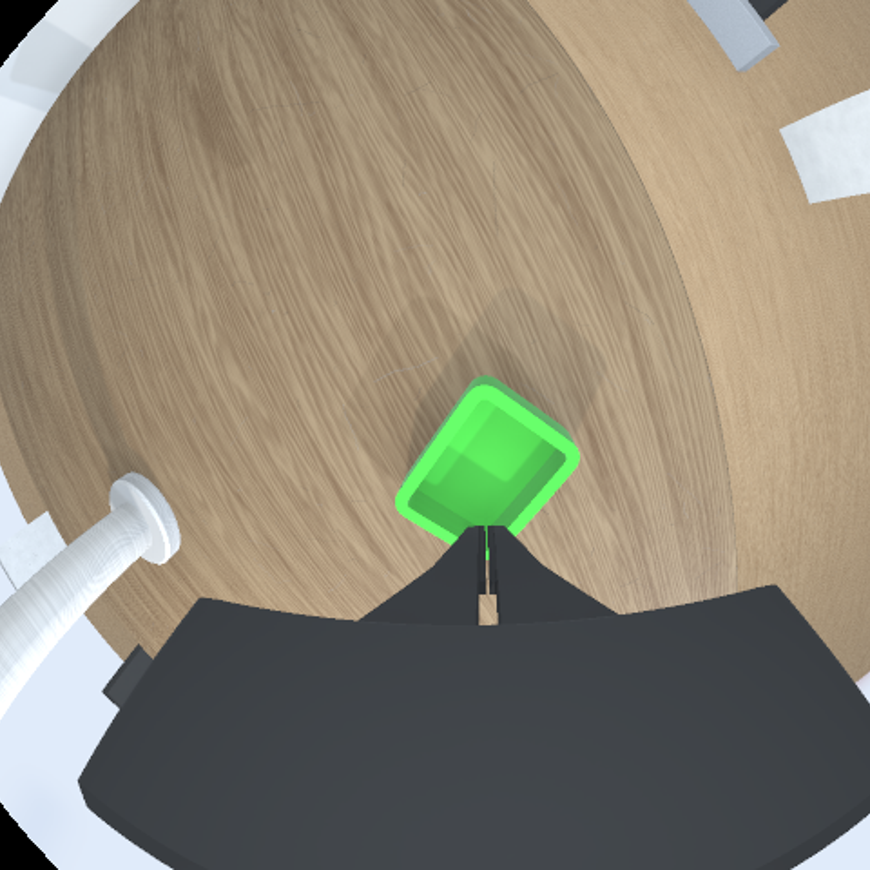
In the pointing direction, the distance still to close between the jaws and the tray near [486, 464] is 9 cm.
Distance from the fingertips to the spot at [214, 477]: 23 cm.
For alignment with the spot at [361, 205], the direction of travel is left.
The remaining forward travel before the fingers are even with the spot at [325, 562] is 10 cm.
